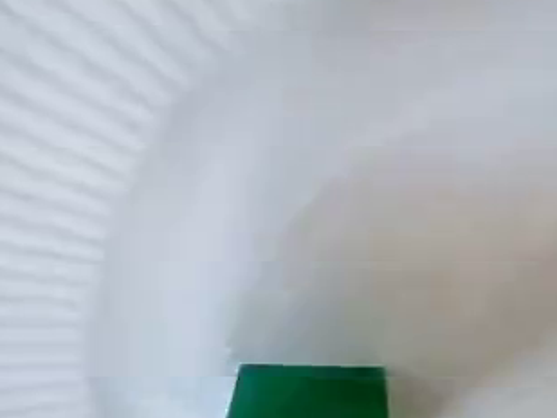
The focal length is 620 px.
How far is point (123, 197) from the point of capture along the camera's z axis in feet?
0.26

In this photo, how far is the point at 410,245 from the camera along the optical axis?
84 mm

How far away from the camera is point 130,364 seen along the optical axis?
89 millimetres

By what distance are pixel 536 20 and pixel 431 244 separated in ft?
0.10

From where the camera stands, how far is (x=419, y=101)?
0.254ft

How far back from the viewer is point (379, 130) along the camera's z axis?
78 millimetres

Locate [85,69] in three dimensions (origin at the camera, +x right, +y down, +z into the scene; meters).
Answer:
(-0.023, -0.016, 0.073)

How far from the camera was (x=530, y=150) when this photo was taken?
0.262 feet

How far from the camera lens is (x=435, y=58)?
0.248 feet

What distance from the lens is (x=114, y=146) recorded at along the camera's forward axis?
0.08m

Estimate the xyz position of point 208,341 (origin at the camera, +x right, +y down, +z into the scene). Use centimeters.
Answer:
(-1.0, 1.9, 8.8)

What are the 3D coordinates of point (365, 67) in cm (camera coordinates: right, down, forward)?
(1.0, -1.7, 7.6)

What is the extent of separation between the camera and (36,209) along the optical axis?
0.08 m

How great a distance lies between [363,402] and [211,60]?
0.05 metres

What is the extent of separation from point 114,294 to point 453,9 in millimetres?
56

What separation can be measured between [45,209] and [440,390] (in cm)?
6.2

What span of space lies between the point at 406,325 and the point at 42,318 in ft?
0.17

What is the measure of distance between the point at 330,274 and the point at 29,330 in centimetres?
4.3
